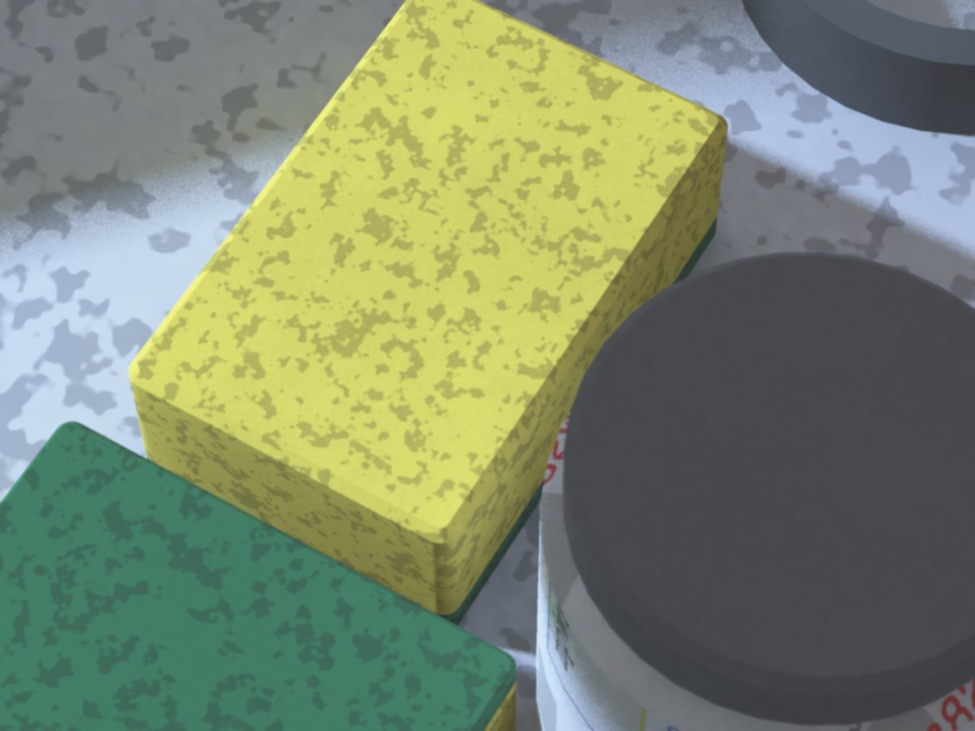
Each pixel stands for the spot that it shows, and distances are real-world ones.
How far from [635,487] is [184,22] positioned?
0.732 ft

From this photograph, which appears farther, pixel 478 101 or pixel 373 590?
pixel 478 101

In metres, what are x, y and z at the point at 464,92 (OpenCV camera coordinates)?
(-0.004, -0.052, 0.556)

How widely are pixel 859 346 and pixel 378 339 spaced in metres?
0.116

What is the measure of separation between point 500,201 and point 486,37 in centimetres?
3.8

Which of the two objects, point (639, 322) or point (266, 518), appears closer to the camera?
point (639, 322)

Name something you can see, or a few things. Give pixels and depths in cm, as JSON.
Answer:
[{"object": "sponge", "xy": [429, 295], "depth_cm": 53.3}]

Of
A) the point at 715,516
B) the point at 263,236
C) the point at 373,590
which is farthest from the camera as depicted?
the point at 263,236

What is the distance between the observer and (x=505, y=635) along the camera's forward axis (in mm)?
541

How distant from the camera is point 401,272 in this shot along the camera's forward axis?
535mm

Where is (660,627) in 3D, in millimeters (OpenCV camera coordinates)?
(25, 38, 419)

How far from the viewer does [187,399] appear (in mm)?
522

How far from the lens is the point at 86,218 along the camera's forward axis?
58.9 cm

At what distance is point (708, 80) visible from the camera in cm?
60.6

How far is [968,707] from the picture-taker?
0.431m

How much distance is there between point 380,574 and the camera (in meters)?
0.534

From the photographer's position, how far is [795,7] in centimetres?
59.0

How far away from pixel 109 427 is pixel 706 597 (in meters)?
0.180
